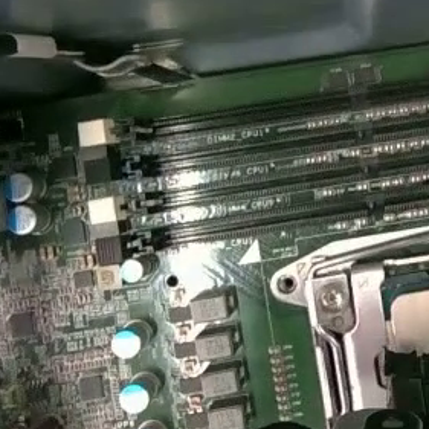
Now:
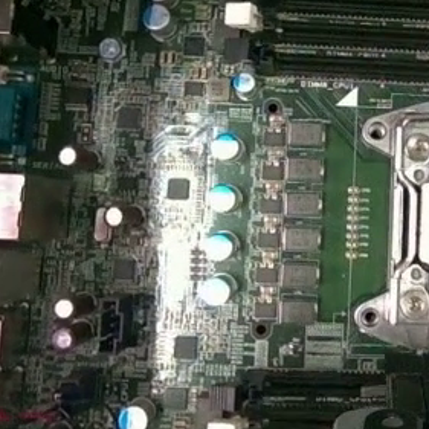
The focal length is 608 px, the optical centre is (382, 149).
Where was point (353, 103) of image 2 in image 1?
[256, 257]
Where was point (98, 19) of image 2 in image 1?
out of view
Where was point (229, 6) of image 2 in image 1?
[92, 204]
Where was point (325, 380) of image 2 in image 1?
out of view
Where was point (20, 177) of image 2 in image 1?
out of view
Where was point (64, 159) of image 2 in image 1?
out of view
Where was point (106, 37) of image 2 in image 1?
out of view
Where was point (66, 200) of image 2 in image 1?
out of view
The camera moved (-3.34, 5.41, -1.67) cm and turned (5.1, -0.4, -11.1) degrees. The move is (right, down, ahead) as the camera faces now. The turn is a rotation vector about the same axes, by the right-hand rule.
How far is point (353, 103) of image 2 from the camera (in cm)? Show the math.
In image 1: (256, 257)
Lens distortion: small
Without the rotation = (256, 257) rotated by (-5.1, 0.4, 11.1) degrees = (234, 287)
Parallax in y = 287 - 103 = 184 px
Pixels from centre = 287 - 149 = 138 px
Depth = (focal length * move down - pixels from centre * move ahead) / parallax = (608 * 5.41 - 138 * (-1.67)) / 184 = (3289.28 - (-230.46)) / 184 = 3519.74 / 184 = 19.1 cm
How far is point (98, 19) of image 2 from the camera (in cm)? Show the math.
In image 1: out of view, so can't triangulate
Depth by eye ~ 18.7 cm
